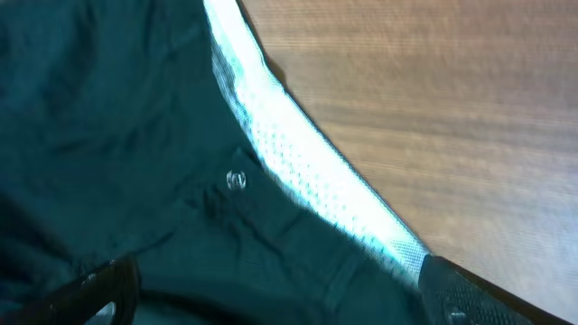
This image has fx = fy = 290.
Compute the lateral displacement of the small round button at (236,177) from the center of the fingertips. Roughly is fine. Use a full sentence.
Centering the tool tip on the small round button at (236,177) calls for a sideways translation of 0.04 metres to the left.
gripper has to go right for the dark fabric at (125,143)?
no
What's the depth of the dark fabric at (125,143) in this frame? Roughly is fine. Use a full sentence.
Measured from the camera, the dark fabric at (125,143) is 0.27 metres away.
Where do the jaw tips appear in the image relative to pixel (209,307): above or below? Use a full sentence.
In the image, the jaw tips are above pixel (209,307).
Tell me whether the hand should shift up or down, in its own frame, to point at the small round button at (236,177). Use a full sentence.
For pointing at the small round button at (236,177), the required vertical shift in the tool frame is down.
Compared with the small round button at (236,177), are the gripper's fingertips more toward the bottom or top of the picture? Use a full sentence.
The gripper's fingertips are closer to the bottom edge than the small round button at (236,177).
